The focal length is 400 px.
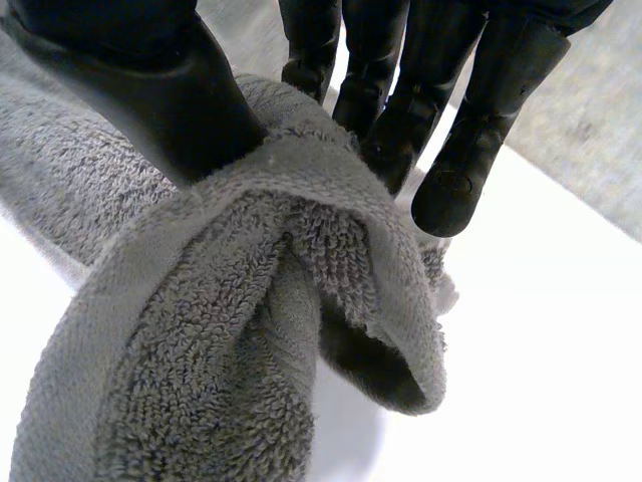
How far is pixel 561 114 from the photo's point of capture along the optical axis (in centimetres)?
52.0

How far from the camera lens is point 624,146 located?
48.3 centimetres

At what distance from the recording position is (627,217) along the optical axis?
499 mm

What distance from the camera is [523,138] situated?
55.8cm

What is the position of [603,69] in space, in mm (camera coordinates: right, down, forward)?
(349, -205, 478)

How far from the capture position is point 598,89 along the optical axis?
0.487 m

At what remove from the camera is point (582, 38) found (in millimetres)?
485

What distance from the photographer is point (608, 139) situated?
0.492 metres

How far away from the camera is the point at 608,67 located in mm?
474

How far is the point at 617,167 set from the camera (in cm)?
49.3

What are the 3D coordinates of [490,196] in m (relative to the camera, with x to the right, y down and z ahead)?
(0.188, -0.045, 0.429)

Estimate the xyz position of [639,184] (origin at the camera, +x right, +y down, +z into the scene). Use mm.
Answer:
(397, -66, 482)
